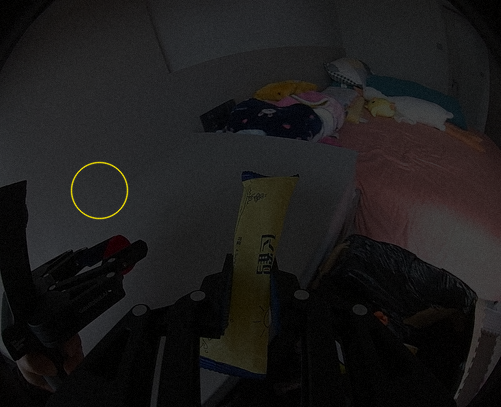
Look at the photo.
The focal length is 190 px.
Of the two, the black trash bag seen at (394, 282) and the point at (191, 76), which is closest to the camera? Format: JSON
{"result": "black trash bag seen at (394, 282)"}
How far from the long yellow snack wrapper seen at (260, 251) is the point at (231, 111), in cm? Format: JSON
{"result_cm": 67.0}
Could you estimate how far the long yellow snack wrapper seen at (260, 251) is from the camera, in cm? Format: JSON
{"result_cm": 10.9}
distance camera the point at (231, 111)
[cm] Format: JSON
{"result_cm": 64.5}
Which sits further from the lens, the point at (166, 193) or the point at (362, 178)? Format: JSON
{"result": "point at (362, 178)"}
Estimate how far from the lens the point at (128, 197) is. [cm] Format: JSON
{"result_cm": 39.2}
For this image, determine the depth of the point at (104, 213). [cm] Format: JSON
{"result_cm": 37.7}
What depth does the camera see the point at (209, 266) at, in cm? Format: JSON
{"result_cm": 22.0}
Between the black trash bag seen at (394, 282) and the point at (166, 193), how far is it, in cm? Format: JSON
{"result_cm": 46.5}
